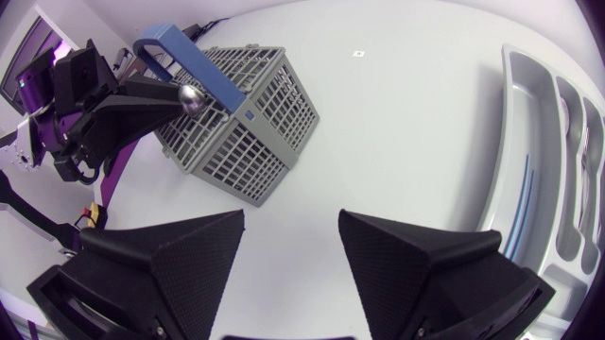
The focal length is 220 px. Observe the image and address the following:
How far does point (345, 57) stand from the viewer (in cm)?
32.2

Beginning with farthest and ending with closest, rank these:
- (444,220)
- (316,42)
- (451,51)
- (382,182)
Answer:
(316,42) > (451,51) > (382,182) > (444,220)

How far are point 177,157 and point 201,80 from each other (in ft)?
0.256

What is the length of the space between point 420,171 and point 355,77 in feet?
0.551

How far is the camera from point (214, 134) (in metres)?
0.179

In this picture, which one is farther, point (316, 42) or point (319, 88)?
point (316, 42)

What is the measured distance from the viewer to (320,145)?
0.264m

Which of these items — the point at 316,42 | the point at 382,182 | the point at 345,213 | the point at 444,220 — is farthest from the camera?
the point at 316,42

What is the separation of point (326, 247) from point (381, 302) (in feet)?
0.476

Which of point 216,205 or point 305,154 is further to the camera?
point 216,205

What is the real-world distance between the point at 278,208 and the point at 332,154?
9.0cm

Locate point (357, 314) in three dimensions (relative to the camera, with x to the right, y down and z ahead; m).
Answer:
(0.061, 0.148, 0.158)

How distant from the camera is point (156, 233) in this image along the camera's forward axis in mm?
53

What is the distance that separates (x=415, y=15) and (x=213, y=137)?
0.429m

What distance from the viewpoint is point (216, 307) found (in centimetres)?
7.1

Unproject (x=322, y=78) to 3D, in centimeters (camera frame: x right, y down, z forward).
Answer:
(4.5, -12.6, 31.8)

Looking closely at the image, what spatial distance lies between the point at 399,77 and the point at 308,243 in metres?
0.244

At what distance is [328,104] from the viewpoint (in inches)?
11.41

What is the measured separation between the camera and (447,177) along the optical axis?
18.0 cm

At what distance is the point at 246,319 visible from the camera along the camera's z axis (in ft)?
0.645

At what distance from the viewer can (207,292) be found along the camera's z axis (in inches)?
2.59

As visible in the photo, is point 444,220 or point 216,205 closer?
point 444,220

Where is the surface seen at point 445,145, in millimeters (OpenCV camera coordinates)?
(166, -15, 193)
